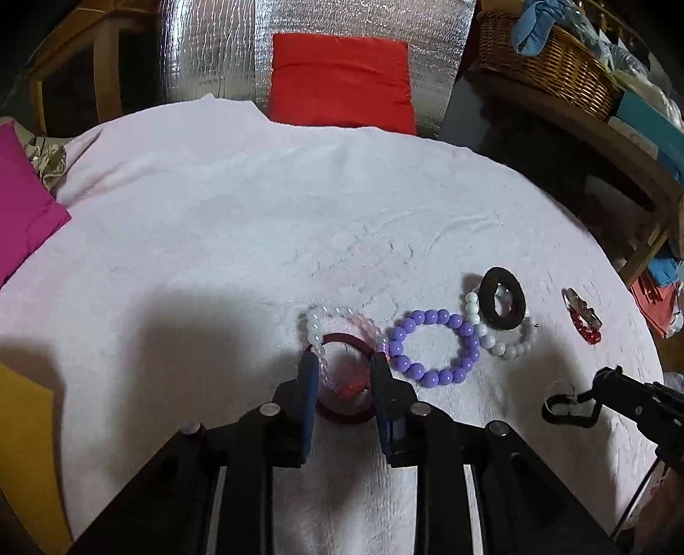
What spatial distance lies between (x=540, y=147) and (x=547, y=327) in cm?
91.6

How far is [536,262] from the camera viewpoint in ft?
0.756

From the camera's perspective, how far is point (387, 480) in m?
0.100

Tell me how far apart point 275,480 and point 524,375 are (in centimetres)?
16.4

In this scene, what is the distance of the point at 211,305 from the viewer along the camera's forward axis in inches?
5.97

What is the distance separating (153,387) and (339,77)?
2.445 feet

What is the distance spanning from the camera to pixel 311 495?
0.093 metres

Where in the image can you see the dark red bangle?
(347, 410)

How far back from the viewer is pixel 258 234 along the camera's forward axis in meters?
0.198

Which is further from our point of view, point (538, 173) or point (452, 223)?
point (538, 173)

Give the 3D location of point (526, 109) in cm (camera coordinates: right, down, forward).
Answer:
(52.9, -52.5, 46.7)

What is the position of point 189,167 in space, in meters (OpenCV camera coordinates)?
(-0.216, -0.178, 0.297)

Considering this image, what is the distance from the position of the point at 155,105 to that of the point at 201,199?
76.5 centimetres

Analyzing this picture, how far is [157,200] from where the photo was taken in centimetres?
23.4

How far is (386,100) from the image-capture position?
0.552 m

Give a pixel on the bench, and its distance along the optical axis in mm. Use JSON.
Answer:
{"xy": [213, 222], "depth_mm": 204}

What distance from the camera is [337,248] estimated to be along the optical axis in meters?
0.195

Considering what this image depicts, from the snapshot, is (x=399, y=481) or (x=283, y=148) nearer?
(x=399, y=481)

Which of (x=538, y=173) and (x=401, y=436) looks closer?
(x=401, y=436)
